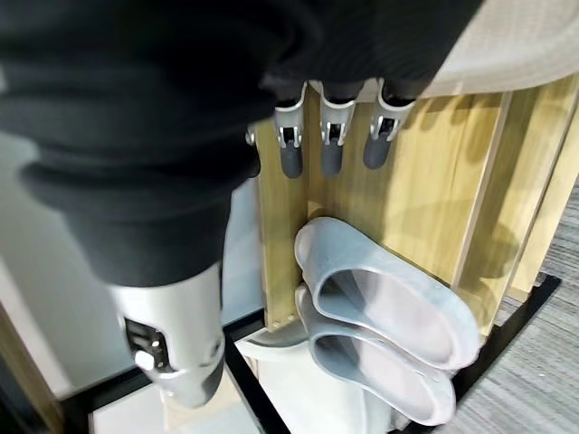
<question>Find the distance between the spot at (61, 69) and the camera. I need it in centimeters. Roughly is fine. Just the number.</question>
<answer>4</answer>
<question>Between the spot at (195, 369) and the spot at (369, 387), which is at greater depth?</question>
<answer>spot at (369, 387)</answer>
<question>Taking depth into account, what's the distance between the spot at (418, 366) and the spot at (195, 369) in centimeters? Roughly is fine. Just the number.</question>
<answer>24</answer>
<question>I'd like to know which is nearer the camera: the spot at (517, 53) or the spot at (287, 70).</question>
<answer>spot at (287, 70)</answer>
